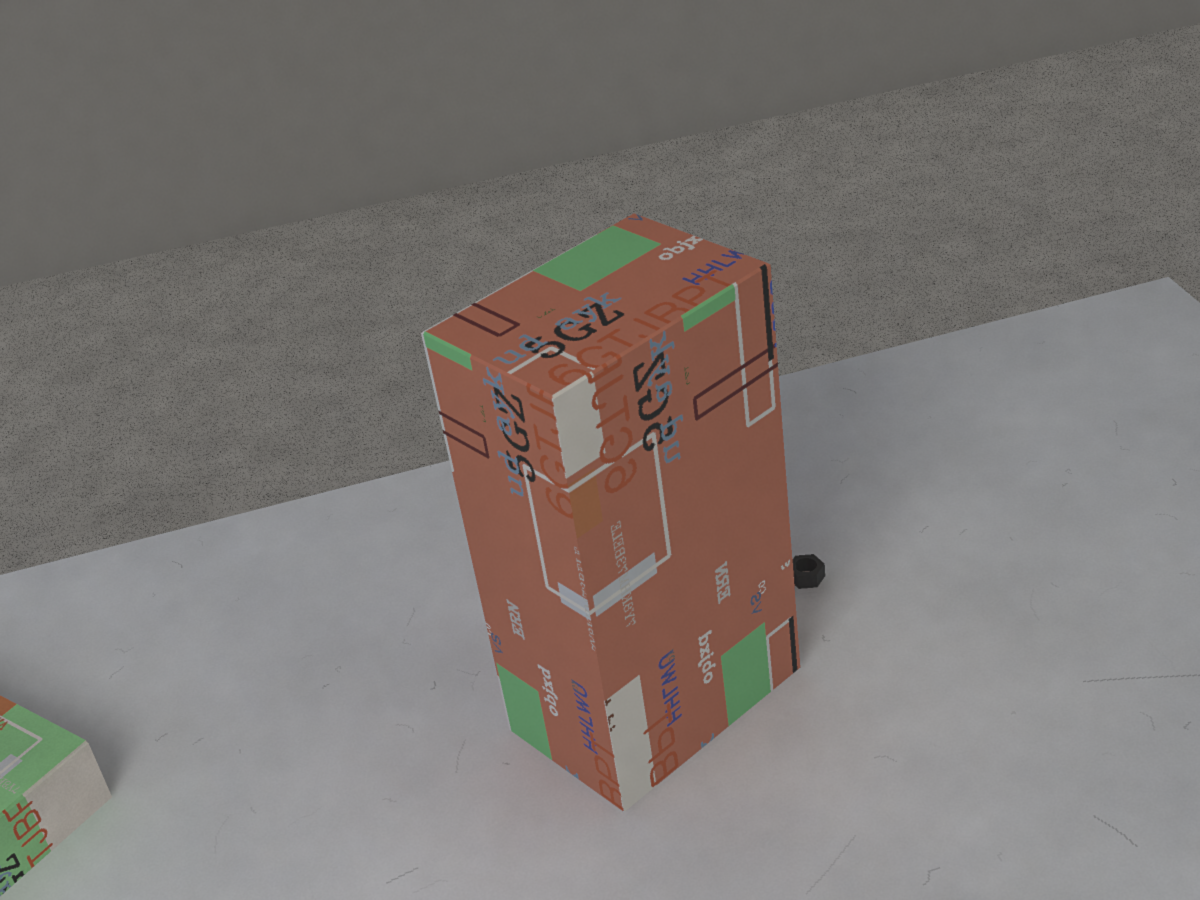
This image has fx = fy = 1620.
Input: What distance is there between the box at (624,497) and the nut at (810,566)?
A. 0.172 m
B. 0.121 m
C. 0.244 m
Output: A. 0.172 m
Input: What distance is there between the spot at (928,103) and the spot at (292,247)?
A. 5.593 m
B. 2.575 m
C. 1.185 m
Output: C. 1.185 m
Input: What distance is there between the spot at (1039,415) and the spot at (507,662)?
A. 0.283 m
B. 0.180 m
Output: A. 0.283 m
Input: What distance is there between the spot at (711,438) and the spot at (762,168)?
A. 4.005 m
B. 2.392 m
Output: B. 2.392 m
